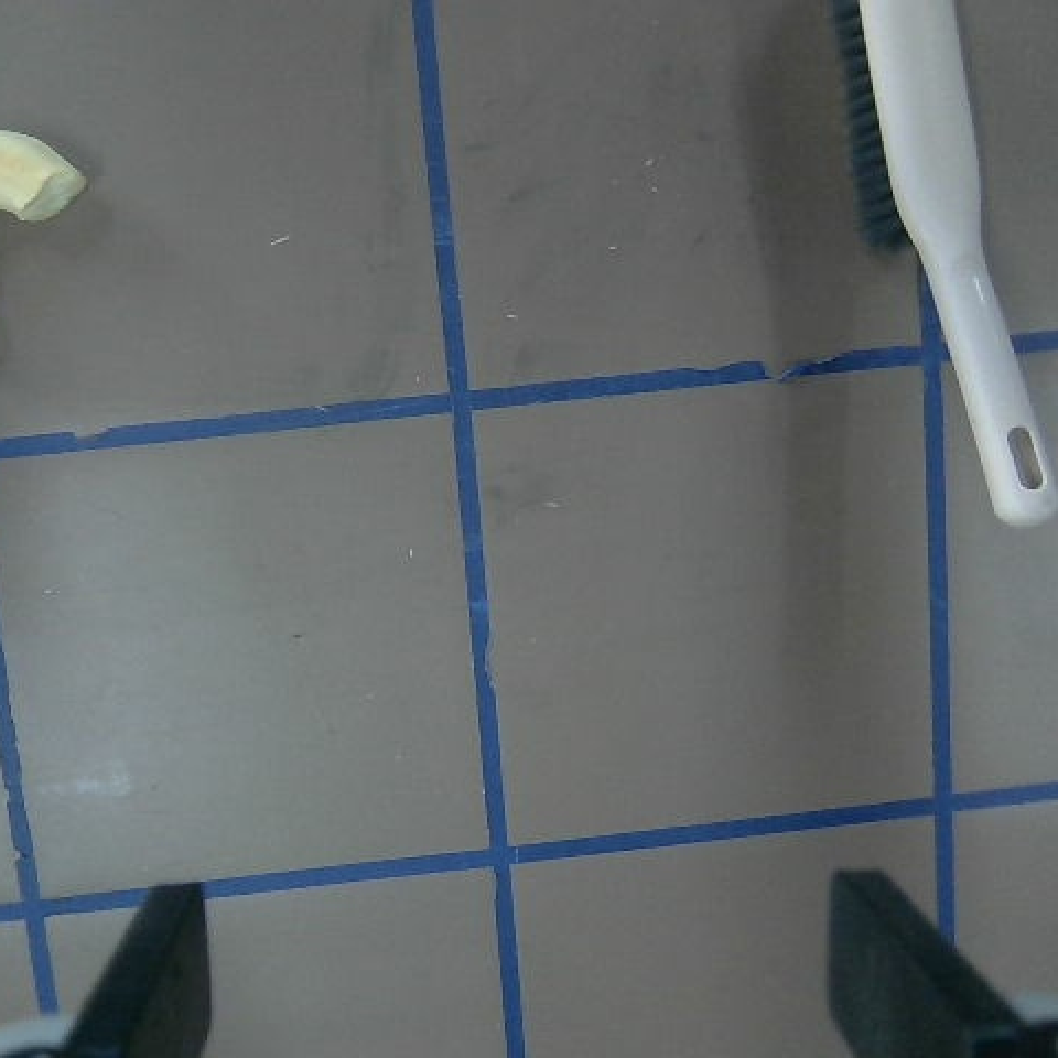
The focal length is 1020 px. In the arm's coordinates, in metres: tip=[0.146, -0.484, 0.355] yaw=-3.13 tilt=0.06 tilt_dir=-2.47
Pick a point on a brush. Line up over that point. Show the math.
Brush: pixel (907, 93)
Where the gripper would land: (432, 598)
Gap right in the image ≈ 0.210 m
Gap up in the image ≈ 0.224 m
Image right, in the arm's axes = (cos(yaw), sin(yaw)) = (cos(-3.13), sin(-3.13)) = (-1.000, -0.012)
Image up, in the arm's axes = (-sin(yaw), cos(yaw)) = (0.012, -1.000)
Move = gap right * image right + gap up * image up = 0.210 * (-1.000, -0.012) + 0.224 * (0.012, -1.000) = (-0.207, -0.227) m
Goal = tip + move = (0.146, -0.484) + (-0.207, -0.227) = (-0.061, -0.711) m
Distance to move = sqrt((-0.207)^2 + (-0.227)^2) = 0.307 m
Already lined up (within 0.02 m)? 0.307 >= 0.02, so no
